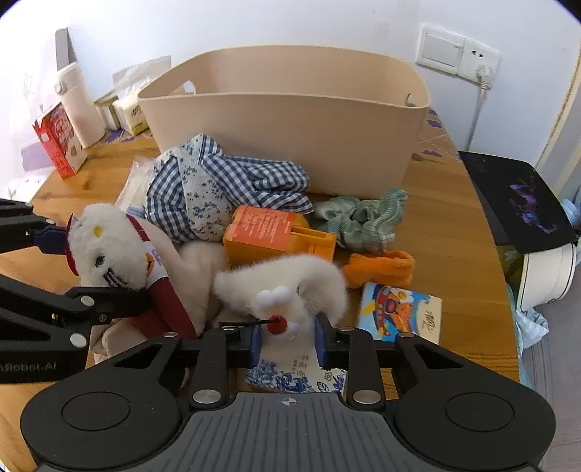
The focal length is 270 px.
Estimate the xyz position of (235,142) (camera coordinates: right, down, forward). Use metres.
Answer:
(-0.048, -0.100, 0.226)

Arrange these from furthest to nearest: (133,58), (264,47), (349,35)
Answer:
(133,58) → (349,35) → (264,47)

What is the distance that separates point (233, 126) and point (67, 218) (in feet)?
0.922

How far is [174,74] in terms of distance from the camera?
0.887 ft

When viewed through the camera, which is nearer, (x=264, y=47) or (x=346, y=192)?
(x=346, y=192)

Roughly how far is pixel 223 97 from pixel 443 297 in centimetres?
24.9

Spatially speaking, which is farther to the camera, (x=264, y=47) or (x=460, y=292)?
(x=264, y=47)

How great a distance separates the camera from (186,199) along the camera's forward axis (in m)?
0.197

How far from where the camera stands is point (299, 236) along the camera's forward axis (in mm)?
184

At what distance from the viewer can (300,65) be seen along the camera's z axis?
317mm

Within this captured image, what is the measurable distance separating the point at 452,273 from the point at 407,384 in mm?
195

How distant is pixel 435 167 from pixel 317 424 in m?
0.359

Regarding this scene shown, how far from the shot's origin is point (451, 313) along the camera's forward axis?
0.655ft

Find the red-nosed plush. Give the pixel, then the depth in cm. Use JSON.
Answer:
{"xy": [290, 290], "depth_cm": 14.3}

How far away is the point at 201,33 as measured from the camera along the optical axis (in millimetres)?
379

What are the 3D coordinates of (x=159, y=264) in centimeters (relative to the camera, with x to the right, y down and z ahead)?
(-7.4, 0.6, 14.3)

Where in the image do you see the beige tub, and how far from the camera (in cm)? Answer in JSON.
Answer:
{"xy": [283, 142], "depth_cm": 21.7}

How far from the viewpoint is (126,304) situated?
12.1 centimetres

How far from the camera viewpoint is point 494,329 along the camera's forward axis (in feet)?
0.612
